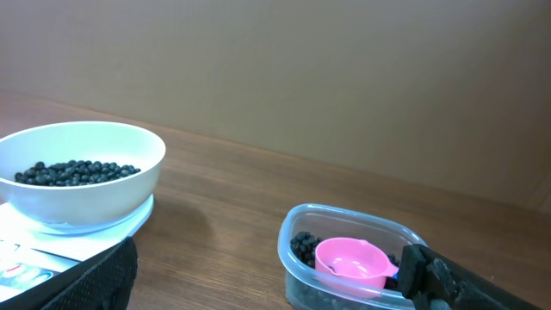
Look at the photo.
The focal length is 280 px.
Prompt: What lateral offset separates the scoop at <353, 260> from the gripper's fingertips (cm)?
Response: Right 8.9 cm

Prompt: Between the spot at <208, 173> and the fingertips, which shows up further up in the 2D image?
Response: The spot at <208, 173>

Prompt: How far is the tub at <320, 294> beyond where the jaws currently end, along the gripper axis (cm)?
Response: ~10.7 cm

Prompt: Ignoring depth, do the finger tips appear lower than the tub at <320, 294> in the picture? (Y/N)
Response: N

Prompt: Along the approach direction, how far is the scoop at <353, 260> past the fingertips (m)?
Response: ~0.161 m

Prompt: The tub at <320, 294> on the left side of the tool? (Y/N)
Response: N

